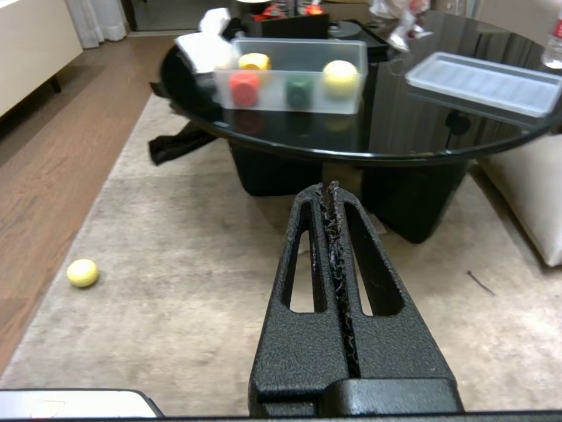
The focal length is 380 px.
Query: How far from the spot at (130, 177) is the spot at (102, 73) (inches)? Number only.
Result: 41
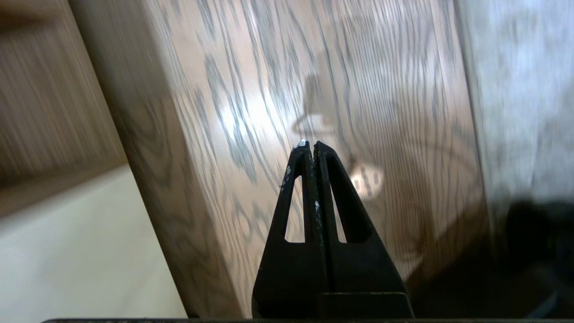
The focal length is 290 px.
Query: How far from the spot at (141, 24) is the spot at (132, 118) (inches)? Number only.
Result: 6
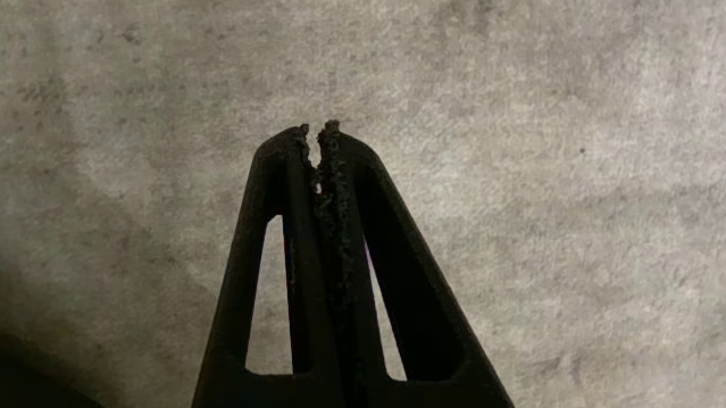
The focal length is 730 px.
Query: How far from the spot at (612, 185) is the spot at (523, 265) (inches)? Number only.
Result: 3
